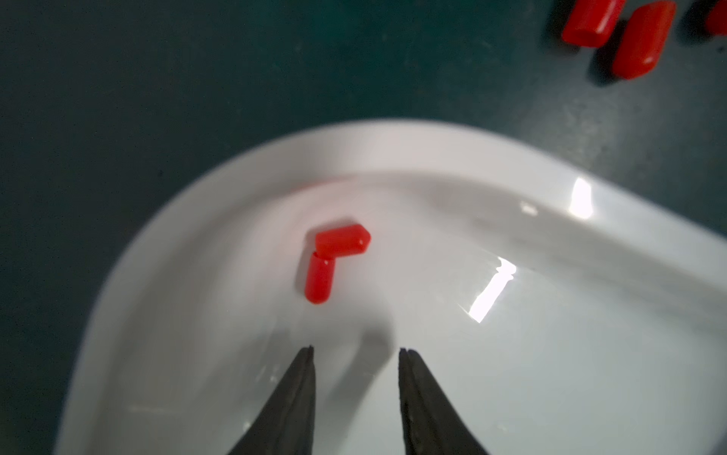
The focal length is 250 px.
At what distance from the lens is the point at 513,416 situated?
0.352ft

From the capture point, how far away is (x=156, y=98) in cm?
9.1

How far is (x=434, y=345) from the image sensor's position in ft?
0.337

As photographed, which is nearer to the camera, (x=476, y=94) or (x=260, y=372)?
(x=476, y=94)

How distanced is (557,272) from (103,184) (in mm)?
175

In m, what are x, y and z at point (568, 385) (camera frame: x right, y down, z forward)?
(0.085, 0.062, 0.103)

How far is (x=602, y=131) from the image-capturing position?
0.293 ft

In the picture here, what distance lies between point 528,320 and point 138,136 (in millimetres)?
162

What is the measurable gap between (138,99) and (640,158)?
0.181m

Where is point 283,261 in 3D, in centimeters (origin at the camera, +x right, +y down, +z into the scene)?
(-3.0, 1.4, 9.8)

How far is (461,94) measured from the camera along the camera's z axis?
8.8 cm

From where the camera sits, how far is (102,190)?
9.7 cm

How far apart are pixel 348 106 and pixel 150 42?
7.2 centimetres

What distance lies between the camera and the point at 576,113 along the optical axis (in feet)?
0.291

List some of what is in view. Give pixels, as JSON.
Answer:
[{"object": "box", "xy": [392, 149]}]

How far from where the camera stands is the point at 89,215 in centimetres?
9.9
